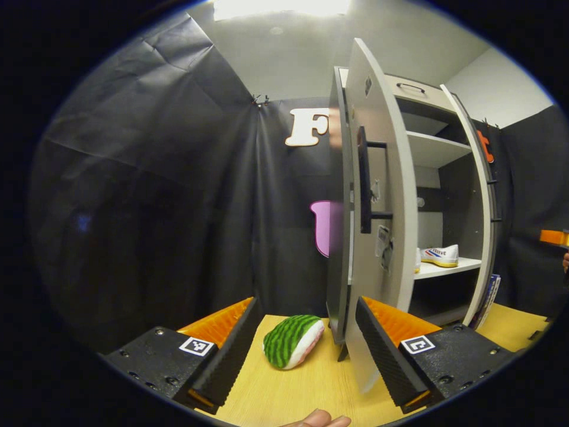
How far back from pixel (375, 349) is pixel (198, 290) along the optical axis?
roughly 19.0 inches
Work out which of pixel (249, 251) and pixel (319, 86) is closer to the camera.
pixel (249, 251)
Depth-wise, pixel (429, 134) or pixel (376, 108): which comes first?
pixel (376, 108)
Pixel (232, 147) and pixel (198, 290): distance?
roughly 26.6 inches
Depth to pixel (232, 147), please.
roughly 31.1 inches
